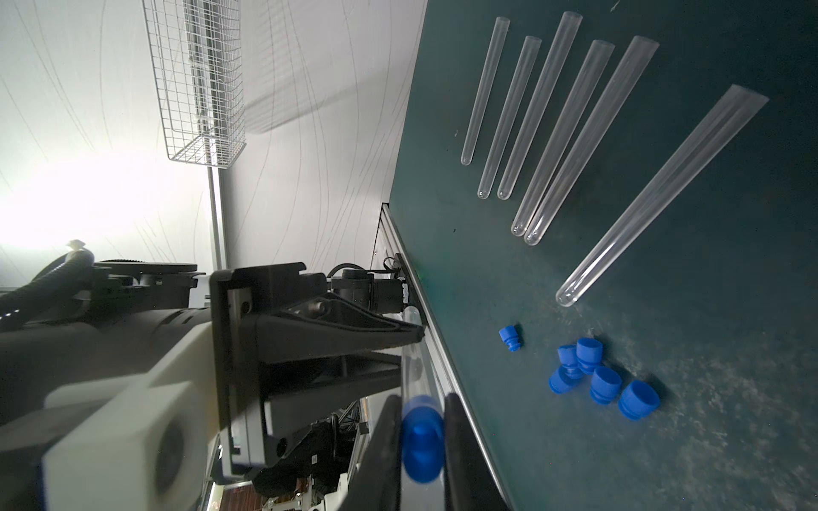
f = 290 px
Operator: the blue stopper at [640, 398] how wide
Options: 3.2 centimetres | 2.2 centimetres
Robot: 2.2 centimetres
